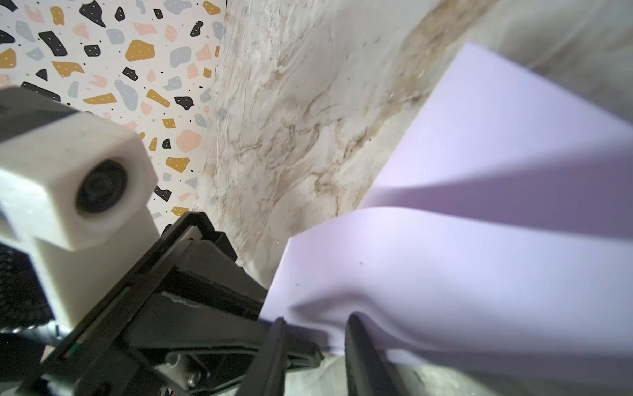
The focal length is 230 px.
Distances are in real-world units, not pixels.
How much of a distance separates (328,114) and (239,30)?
1.173ft

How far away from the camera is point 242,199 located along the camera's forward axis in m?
0.259

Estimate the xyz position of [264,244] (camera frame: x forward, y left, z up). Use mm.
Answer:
(194, 43, -36)

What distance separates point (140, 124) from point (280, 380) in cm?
68.7

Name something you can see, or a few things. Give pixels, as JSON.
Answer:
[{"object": "paper", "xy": [494, 259]}]

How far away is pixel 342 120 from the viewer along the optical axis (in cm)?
12.8

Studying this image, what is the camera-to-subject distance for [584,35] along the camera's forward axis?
0.055 meters

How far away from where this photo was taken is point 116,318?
101mm

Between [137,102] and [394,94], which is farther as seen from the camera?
[137,102]

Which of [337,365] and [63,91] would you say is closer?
[337,365]

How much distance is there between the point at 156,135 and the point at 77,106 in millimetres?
149

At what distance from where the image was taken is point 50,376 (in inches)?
3.43

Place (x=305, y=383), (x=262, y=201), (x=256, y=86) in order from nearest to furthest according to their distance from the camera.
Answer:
(x=305, y=383)
(x=262, y=201)
(x=256, y=86)

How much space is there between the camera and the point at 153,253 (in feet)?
0.423

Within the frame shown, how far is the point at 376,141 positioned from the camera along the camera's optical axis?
10.5 cm

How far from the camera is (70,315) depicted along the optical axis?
0.318 ft

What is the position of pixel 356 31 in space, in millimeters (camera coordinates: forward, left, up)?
(127, -22, 85)

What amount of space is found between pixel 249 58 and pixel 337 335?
32.6 centimetres
